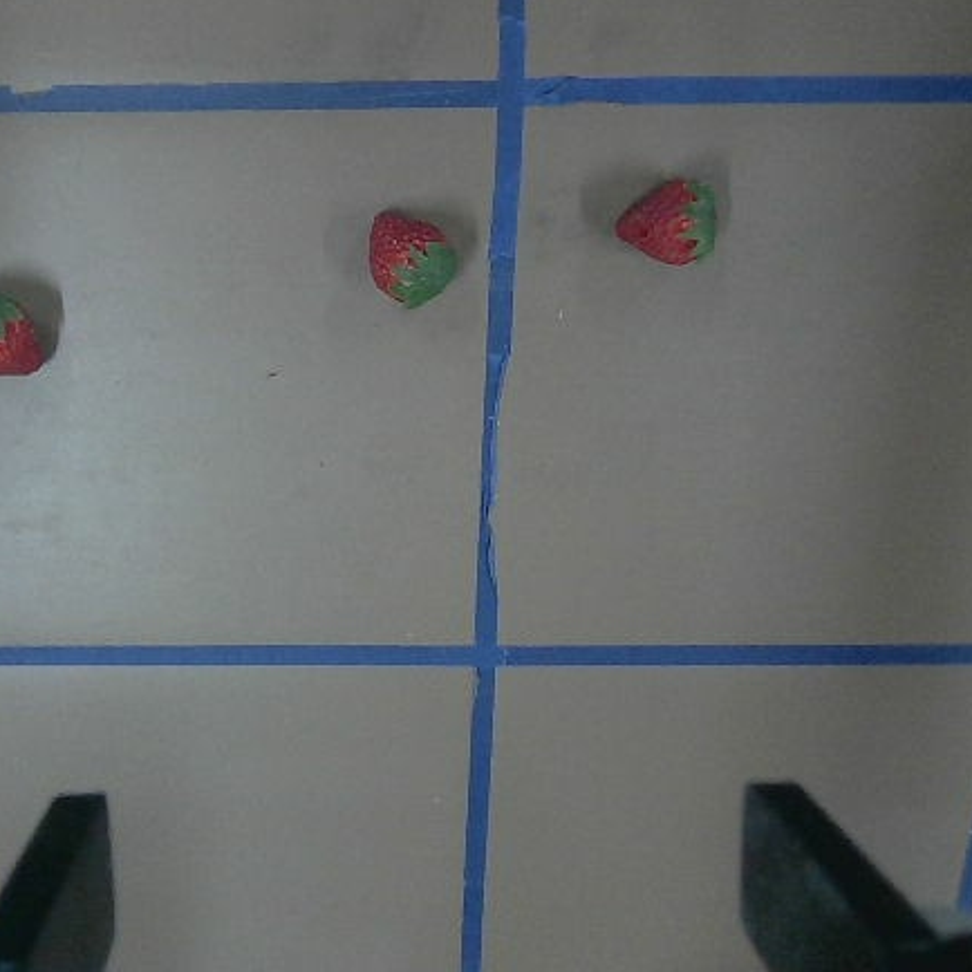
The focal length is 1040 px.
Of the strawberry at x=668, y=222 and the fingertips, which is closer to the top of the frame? The strawberry at x=668, y=222.
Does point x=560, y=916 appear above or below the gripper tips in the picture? Below.
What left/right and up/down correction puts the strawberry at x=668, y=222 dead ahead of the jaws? Right by 10.6 centimeters, up by 11.3 centimeters.
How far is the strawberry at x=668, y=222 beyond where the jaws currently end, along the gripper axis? 23.5 centimeters.
